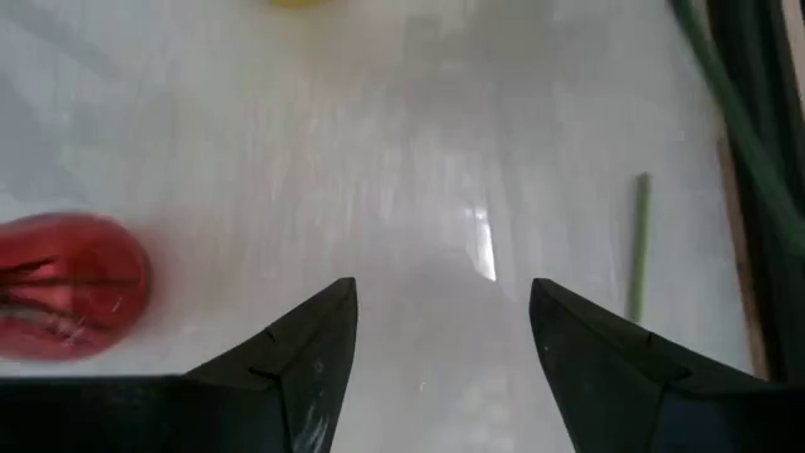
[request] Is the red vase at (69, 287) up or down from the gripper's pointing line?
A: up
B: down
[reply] B: down
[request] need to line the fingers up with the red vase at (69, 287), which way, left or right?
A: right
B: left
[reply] B: left
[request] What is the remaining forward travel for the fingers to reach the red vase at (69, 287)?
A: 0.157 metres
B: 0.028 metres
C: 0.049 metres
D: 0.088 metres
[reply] C: 0.049 metres
